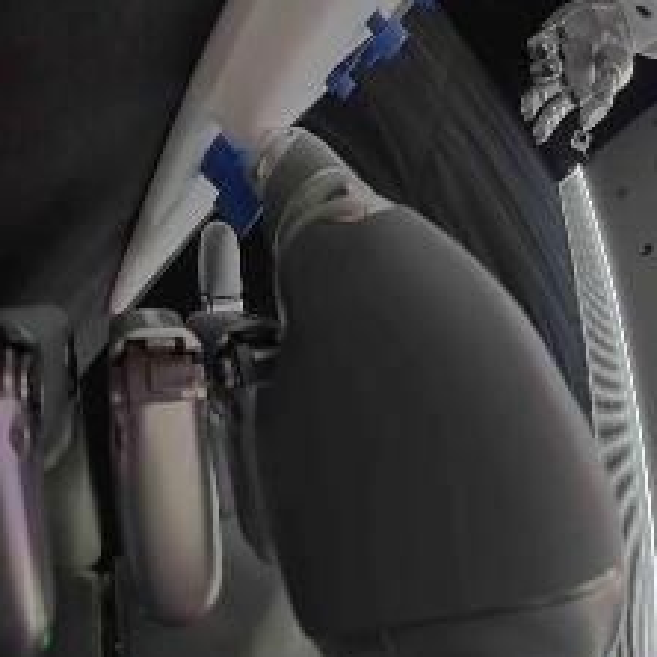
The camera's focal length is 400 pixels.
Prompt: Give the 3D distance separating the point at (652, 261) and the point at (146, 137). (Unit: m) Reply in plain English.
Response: In the real scene, the point at (652, 261) and the point at (146, 137) are separated by 2.686 meters, point to point.

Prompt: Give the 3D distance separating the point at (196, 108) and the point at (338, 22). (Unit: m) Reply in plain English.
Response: In the real scene, the point at (196, 108) and the point at (338, 22) are separated by 0.039 meters, point to point.

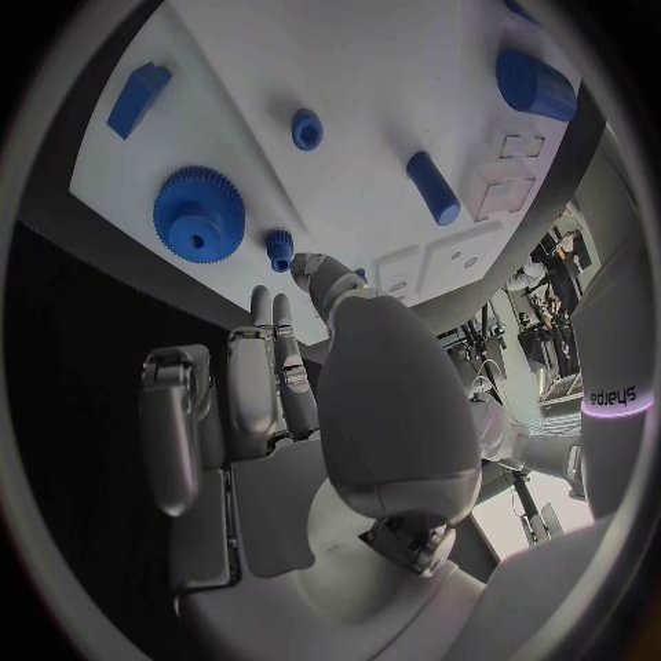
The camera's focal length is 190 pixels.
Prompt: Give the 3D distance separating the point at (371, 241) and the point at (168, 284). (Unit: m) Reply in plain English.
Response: In the real scene, the point at (371, 241) and the point at (168, 284) are separated by 0.196 meters, point to point.

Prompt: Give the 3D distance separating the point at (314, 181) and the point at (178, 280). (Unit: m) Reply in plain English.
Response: In the real scene, the point at (314, 181) and the point at (178, 280) are separated by 0.141 meters, point to point.

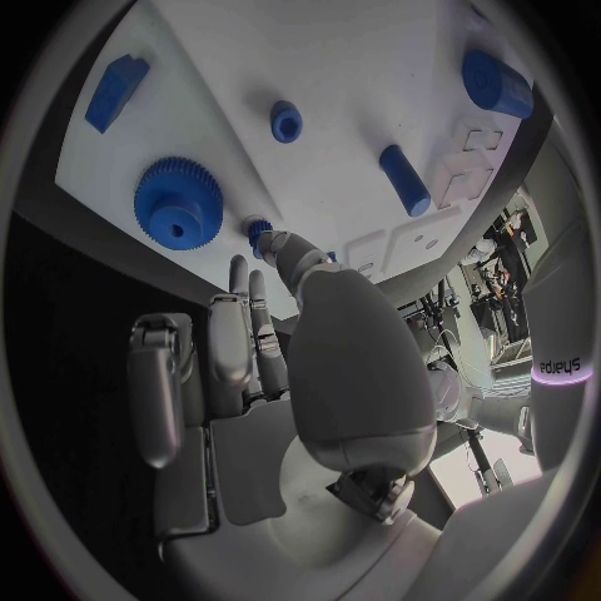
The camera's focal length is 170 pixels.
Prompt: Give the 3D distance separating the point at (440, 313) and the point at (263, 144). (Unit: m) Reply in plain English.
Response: In the real scene, the point at (440, 313) and the point at (263, 144) are separated by 0.982 meters, point to point.

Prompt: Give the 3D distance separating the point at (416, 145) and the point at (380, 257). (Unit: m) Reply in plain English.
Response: In the real scene, the point at (416, 145) and the point at (380, 257) are separated by 0.150 meters, point to point.

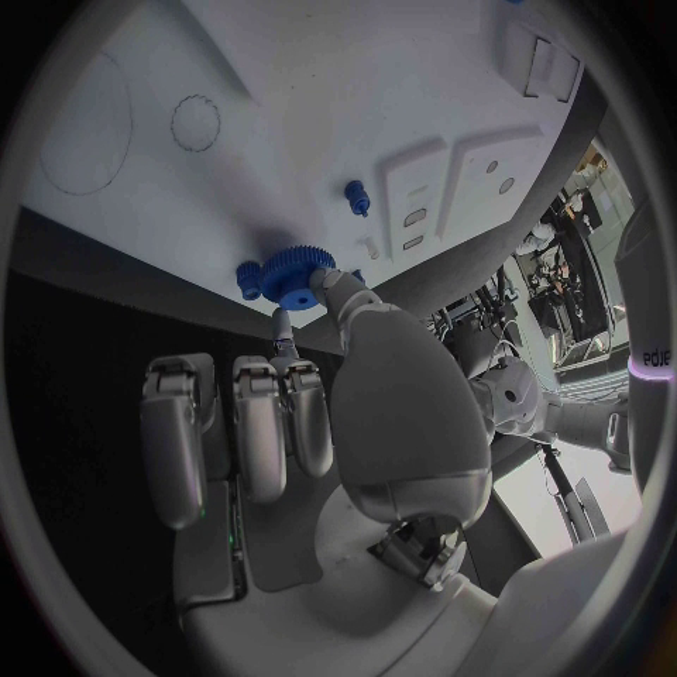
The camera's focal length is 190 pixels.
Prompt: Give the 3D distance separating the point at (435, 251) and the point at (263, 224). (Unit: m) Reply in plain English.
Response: In the real scene, the point at (435, 251) and the point at (263, 224) are separated by 0.223 meters, point to point.

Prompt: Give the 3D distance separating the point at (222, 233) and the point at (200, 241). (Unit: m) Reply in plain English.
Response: In the real scene, the point at (222, 233) and the point at (200, 241) are separated by 0.016 meters, point to point.

